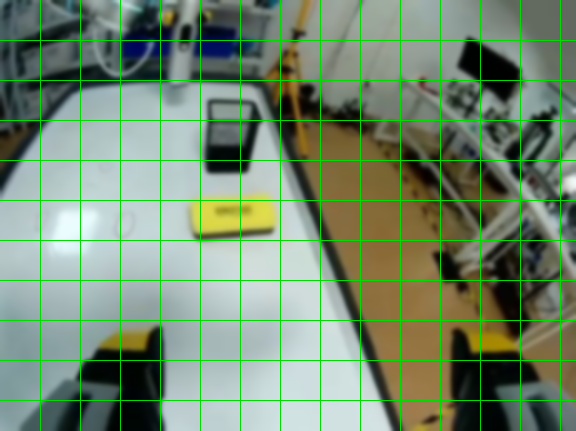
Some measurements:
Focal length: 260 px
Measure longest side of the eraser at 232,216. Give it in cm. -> 11cm or so.
